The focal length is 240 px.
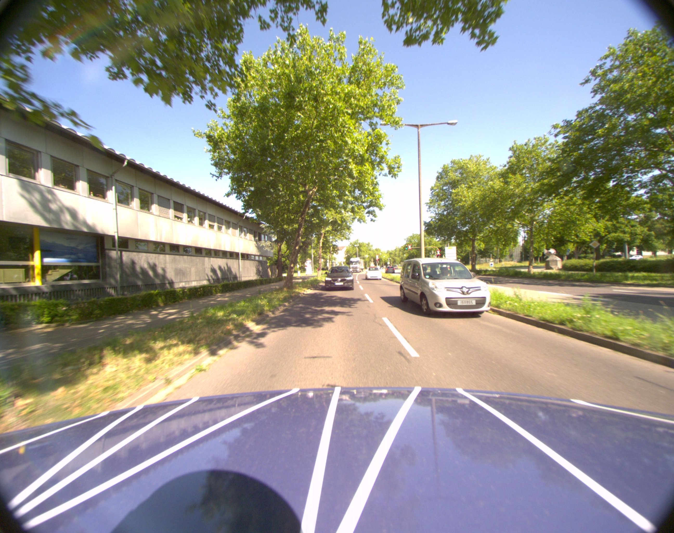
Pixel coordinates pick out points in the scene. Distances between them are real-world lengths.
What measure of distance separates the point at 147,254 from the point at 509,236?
38.1 meters

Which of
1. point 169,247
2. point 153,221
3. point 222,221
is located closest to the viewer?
point 153,221

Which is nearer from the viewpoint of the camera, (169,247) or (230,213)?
(169,247)

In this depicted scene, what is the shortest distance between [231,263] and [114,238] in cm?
1387

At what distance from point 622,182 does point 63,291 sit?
3724 centimetres

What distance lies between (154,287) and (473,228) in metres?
36.3

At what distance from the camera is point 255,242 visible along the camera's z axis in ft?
111

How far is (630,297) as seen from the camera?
10.1m

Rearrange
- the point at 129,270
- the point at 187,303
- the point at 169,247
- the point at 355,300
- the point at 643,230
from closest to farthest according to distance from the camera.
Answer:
the point at 355,300 < the point at 187,303 < the point at 129,270 < the point at 169,247 < the point at 643,230

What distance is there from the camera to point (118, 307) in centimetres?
926

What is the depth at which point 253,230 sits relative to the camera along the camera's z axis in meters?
33.3

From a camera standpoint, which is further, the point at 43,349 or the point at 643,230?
the point at 643,230

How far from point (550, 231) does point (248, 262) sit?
36.0m

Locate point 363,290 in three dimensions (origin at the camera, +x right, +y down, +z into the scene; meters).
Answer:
(1.70, 1.43, 16.00)

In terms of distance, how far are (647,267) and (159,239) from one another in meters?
41.0

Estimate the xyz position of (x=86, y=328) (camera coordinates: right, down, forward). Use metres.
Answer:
(-8.35, 1.98, 7.85)

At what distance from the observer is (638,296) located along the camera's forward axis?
401 inches

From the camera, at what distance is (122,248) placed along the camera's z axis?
15403 mm

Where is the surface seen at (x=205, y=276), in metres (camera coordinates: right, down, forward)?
(-12.91, 0.74, 22.91)

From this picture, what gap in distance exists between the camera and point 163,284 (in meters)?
18.0

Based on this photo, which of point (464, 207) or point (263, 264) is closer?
point (464, 207)

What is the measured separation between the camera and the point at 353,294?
45.9 feet

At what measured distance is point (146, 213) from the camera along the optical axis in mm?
16282
